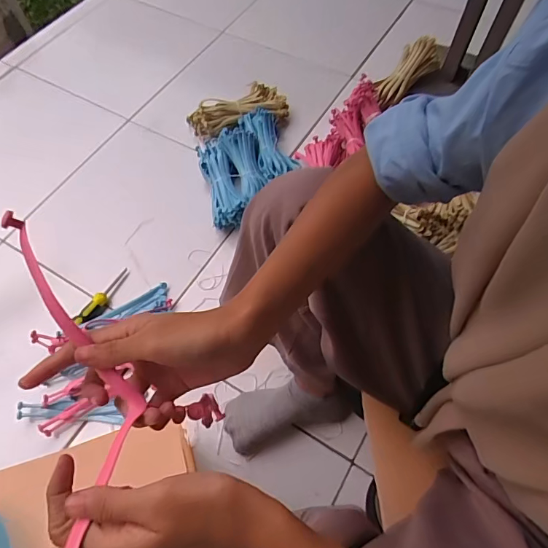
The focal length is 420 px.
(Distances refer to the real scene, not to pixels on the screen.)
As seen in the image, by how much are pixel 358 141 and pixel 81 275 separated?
0.607 m

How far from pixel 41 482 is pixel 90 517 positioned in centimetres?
26.5

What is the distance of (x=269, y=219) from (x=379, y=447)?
313 millimetres

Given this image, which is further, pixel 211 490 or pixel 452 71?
pixel 452 71

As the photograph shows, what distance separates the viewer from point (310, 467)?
0.642 m

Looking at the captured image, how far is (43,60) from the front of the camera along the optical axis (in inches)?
45.29

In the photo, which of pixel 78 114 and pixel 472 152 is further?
pixel 78 114

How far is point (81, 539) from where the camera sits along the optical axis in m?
0.229

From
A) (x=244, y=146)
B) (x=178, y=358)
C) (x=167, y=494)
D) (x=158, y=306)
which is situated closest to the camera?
(x=167, y=494)

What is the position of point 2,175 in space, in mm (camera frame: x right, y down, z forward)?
(-700, -253, 1088)

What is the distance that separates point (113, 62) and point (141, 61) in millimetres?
97

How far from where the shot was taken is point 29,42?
1.087 m

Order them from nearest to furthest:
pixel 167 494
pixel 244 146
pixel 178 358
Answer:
1. pixel 167 494
2. pixel 178 358
3. pixel 244 146

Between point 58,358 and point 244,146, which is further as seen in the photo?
point 244,146

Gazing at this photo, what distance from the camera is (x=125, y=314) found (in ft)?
2.415

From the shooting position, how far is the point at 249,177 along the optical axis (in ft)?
2.701

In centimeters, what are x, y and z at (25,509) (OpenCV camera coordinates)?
(-25.1, 23.7, 42.6)

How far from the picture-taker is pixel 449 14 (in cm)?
117.6

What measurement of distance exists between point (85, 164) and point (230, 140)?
0.350 m

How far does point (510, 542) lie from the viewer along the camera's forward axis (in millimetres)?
356

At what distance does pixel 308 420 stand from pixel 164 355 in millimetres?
432

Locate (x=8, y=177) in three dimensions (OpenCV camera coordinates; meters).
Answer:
(-0.688, -0.250, 1.094)

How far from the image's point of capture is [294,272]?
1.029 ft
